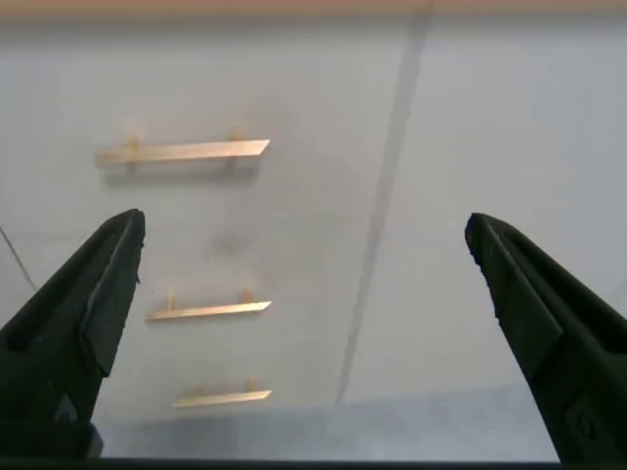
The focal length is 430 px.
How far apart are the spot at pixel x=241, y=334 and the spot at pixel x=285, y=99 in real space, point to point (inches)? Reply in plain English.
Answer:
I'd say 13.1 inches.
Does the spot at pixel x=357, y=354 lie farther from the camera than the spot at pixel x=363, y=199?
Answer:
yes
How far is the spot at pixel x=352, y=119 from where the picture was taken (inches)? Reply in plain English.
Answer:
About 16.3 inches from the camera.
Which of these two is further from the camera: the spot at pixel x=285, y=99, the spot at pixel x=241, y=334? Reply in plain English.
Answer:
The spot at pixel x=241, y=334 is further away.
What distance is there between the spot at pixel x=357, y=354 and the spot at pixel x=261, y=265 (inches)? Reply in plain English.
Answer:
Around 9.4 inches.
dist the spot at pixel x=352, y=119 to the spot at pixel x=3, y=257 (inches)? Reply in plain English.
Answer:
Roughly 15.8 inches in a straight line.
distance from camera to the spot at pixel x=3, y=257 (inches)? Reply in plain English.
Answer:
The depth is 17.4 inches.
